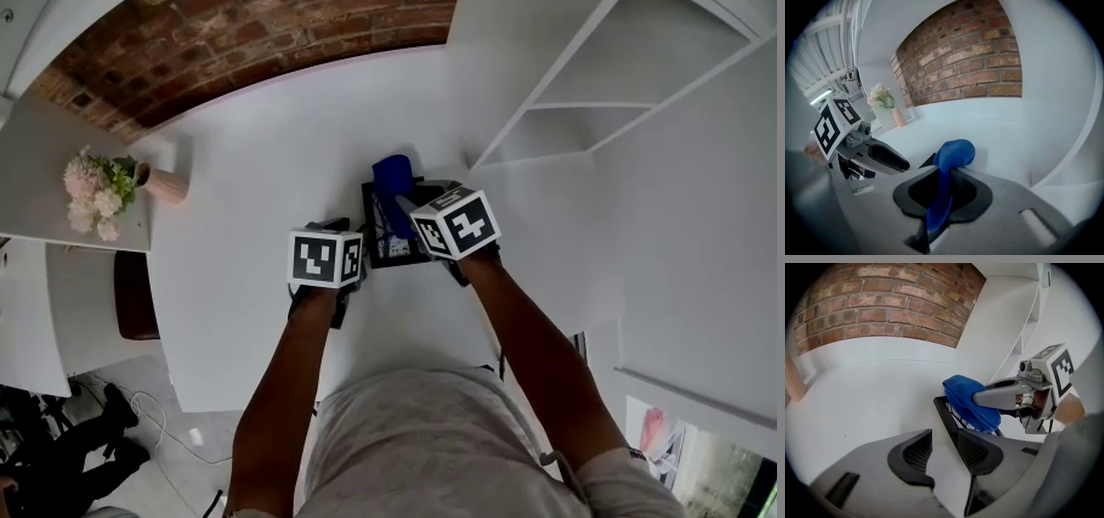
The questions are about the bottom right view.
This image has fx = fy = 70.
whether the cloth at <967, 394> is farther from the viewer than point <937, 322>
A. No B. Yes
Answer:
A.
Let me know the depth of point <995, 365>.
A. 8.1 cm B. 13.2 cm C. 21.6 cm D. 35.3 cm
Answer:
C.
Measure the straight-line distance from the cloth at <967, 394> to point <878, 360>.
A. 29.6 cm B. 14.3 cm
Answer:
A.
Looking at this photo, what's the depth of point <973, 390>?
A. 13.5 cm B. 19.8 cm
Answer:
A.
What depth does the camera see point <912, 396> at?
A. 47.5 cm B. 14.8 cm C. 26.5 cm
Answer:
B.
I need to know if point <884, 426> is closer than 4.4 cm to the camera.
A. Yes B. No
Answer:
B.
